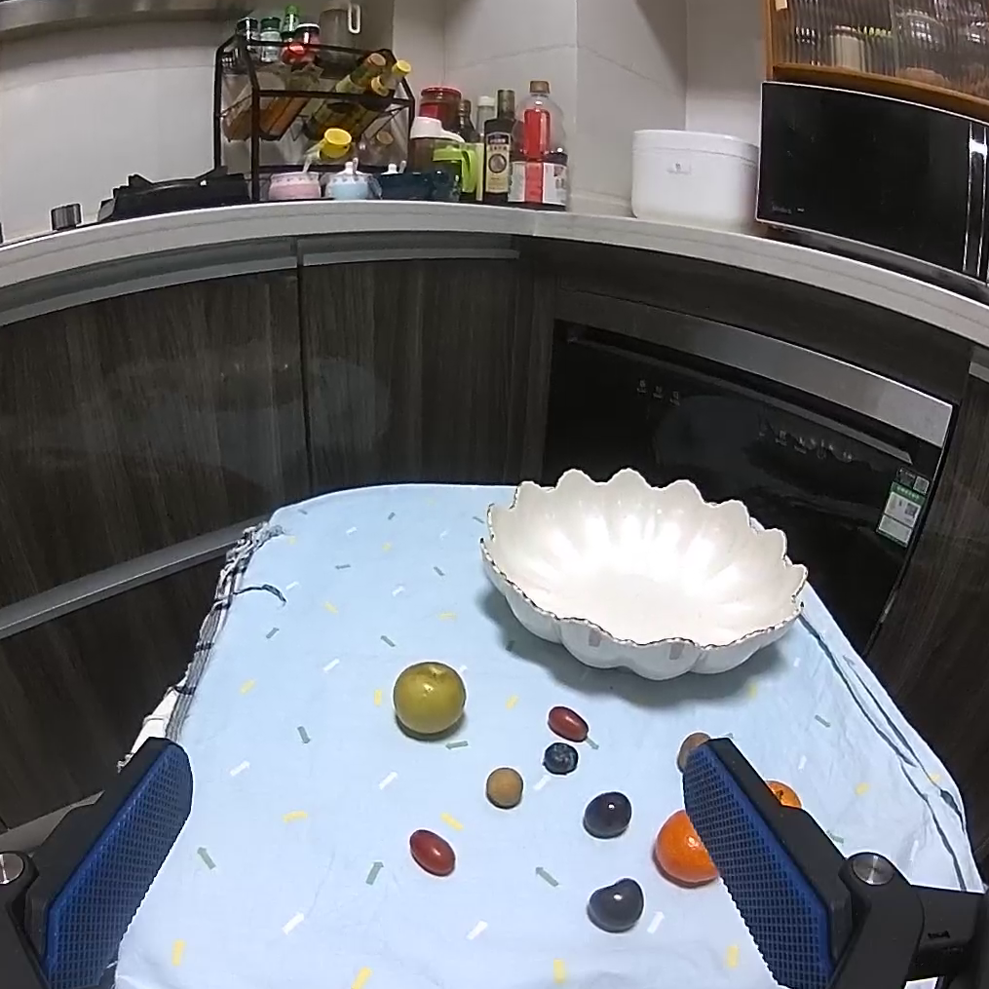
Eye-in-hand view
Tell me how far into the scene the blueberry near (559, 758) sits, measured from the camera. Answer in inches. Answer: 14.1 in
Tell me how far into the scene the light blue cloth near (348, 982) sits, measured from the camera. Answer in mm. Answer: 242 mm
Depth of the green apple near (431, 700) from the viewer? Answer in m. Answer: 0.372 m
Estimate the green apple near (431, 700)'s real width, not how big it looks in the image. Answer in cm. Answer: 4.7 cm
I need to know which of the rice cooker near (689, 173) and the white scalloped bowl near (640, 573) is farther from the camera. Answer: the rice cooker
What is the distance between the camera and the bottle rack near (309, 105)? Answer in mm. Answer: 831 mm
